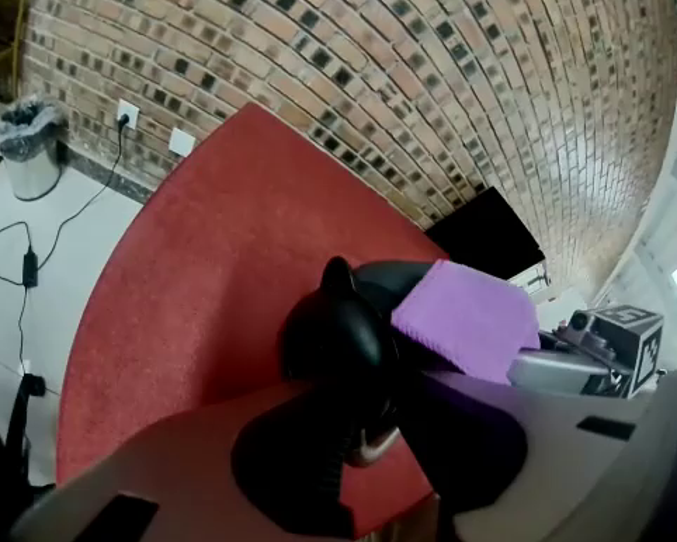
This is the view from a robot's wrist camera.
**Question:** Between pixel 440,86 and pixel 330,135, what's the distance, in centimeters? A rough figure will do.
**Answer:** approximately 38 cm

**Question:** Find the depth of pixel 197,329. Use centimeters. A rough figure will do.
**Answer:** approximately 15 cm

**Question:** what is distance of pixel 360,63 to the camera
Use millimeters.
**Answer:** approximately 425 mm

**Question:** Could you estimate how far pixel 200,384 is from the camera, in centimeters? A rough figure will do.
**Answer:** approximately 13 cm

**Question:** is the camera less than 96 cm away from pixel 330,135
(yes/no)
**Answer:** yes

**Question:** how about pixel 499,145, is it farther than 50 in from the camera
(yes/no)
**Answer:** no

